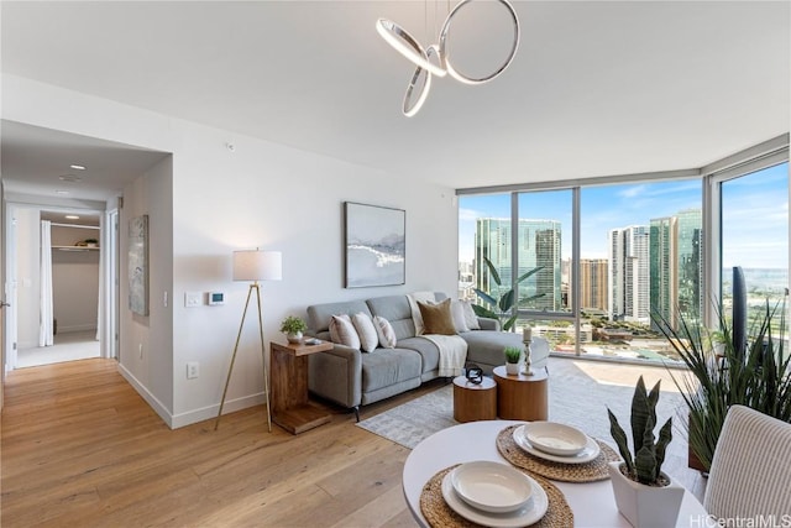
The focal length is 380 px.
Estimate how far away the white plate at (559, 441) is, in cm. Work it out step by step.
Opposite edges: (523, 430), (587, 443)
Actual size ≈ 23.5 cm
Size in pixels = √((587 - 523)² + (443 - 430)²) = 65 px
Distance from the camera = focal length × actual size / size in pixels = 380 × 23.5 / 65 = 137.4 cm
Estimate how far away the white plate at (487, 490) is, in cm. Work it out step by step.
Opposite edges: (451, 479), (532, 494)
Actual size ≈ 23.4 cm
Size in pixels = √((532 - 451)² + (494 - 479)²) = 82 px
Distance from the camera = focal length × actual size / size in pixels = 380 × 23.4 / 82 = 108.4 cm
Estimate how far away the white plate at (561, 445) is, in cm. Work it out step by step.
Opposite edges: (512, 434), (600, 451)
Actual size ≈ 30.3 cm
Size in pixels = √((600 - 512)² + (451 - 434)²) = 90 px
Distance from the camera = focal length × actual size / size in pixels = 380 × 30.3 / 90 = 127.9 cm
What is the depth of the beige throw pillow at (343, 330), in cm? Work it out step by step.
Opposite edges: (344, 314), (354, 349)
Actual size ≈ 33.7 cm
Size in pixels = √((354 - 344)² + (349 - 314)²) = 36 px
Distance from the camera = focal length × actual size / size in pixels = 380 × 33.7 / 36 = 355.7 cm
